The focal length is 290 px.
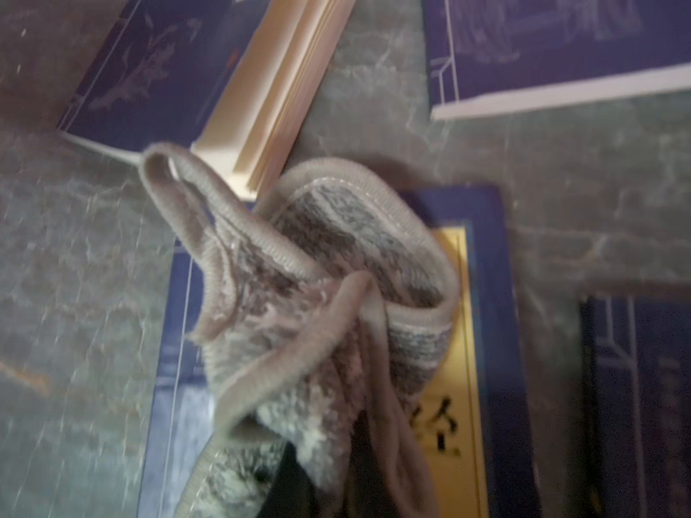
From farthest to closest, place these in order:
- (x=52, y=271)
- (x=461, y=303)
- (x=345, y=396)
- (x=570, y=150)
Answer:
(x=52, y=271) > (x=570, y=150) > (x=461, y=303) > (x=345, y=396)

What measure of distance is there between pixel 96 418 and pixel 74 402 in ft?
0.05

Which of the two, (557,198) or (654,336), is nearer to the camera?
(654,336)

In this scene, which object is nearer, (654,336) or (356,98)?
(654,336)

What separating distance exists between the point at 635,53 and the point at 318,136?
0.12m

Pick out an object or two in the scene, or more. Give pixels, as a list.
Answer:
- soft grey cloth [324, 292]

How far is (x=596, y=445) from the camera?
0.09 m

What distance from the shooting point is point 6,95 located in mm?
178

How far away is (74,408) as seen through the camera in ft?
0.41

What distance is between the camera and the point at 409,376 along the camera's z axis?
0.09 meters

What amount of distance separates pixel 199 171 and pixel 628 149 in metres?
0.15

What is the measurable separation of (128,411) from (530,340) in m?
0.17

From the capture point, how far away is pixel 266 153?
0.12 m

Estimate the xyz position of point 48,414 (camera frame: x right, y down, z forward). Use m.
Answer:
(-0.137, 0.067, 0.127)

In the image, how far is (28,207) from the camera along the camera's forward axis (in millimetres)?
155

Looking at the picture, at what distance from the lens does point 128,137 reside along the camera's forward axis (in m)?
0.14

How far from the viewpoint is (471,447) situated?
0.298 ft

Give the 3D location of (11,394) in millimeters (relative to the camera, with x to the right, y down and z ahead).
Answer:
(-161, 61, 132)
